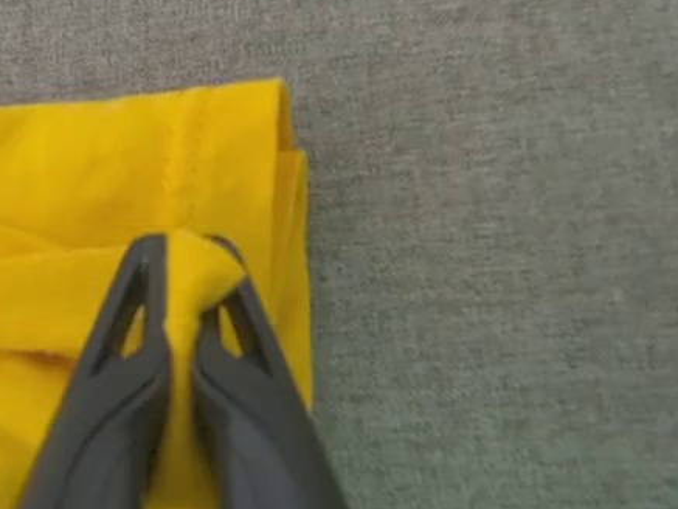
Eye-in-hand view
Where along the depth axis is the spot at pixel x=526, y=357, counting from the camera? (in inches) 5.2
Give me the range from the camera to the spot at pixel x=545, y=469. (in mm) 130
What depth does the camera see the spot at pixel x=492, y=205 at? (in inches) 5.4
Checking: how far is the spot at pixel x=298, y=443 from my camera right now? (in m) 0.073
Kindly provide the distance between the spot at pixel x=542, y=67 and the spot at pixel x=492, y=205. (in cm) 2.7
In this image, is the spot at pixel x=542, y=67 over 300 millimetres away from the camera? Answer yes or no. no
